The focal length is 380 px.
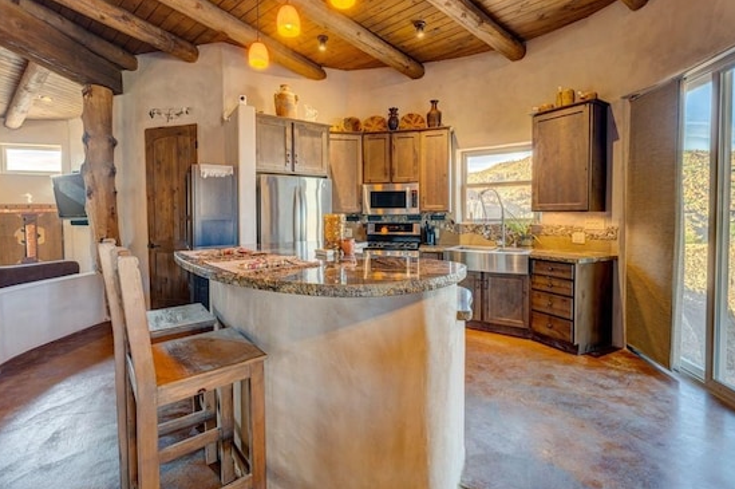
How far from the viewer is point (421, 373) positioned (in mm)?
1461

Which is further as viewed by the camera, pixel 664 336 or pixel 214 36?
pixel 214 36

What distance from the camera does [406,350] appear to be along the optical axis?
1.44 meters

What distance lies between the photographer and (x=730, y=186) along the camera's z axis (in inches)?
98.4

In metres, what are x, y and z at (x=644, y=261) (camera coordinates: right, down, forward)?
(2.36, 0.14, 3.24)

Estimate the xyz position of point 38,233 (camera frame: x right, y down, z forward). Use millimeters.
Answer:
(-6318, -219, 7380)

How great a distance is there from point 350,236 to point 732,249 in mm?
2545

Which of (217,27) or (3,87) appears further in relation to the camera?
(3,87)

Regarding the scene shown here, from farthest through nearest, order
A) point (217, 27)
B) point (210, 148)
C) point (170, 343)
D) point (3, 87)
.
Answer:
point (3, 87), point (210, 148), point (217, 27), point (170, 343)

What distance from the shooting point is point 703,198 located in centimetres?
271

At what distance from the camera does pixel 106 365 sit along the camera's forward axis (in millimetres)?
3311

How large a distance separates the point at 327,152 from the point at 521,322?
9.56ft

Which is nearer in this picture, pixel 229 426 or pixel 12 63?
pixel 229 426

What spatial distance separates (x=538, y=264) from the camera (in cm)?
369

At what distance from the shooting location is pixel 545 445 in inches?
83.8

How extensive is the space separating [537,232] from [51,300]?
16.9 ft

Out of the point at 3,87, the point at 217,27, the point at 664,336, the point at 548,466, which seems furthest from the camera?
the point at 3,87

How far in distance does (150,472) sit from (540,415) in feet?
7.04

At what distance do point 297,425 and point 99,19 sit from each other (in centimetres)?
425

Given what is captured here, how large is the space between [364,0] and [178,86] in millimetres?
2586

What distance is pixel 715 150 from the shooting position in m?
2.57

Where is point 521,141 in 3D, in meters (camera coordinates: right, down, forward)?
(1.74, -1.17, 4.26)

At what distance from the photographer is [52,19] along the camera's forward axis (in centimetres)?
379
